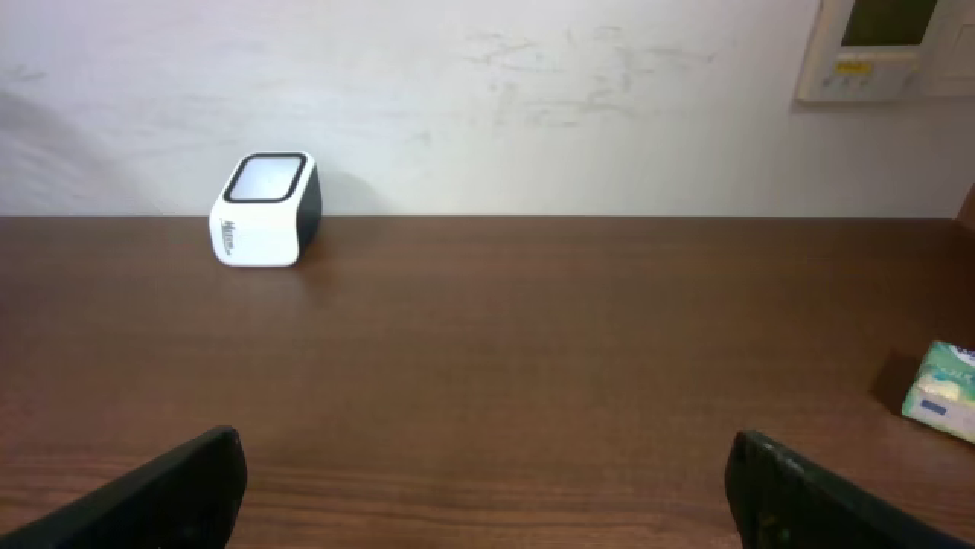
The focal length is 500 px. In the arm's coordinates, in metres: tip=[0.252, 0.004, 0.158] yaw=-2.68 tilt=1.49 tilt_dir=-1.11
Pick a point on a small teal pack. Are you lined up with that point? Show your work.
Small teal pack: at (939, 403)
Going straight down, the gripper lands: below the picture
Offset right in the picture ≈ 0.285 m
Offset up in the picture ≈ 0.169 m
Picture right, in the arm's axes = (cos(yaw), sin(yaw)) = (cos(-2.68), sin(-2.68)) = (-0.895, -0.445)
Picture up, in the arm's axes = (-sin(yaw), cos(yaw)) = (0.445, -0.895)
Move = offset right × picture right + offset up × picture up = 0.285 × (-0.895, -0.445) + 0.169 × (0.445, -0.895) = (-0.180, -0.278) m
Target = tip + move = (0.252, 0.004) + (-0.180, -0.278) = (0.072, -0.274) m
Distance to move = √((-0.180)² + (-0.278)²) = 0.331 m
Lined up (within 0.02 m)? 0.331 ≥ 0.02, so no
